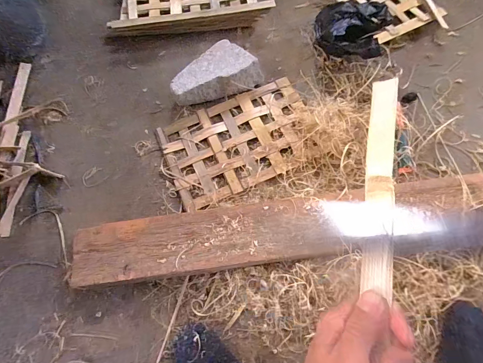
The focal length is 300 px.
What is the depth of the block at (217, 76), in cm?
75.0
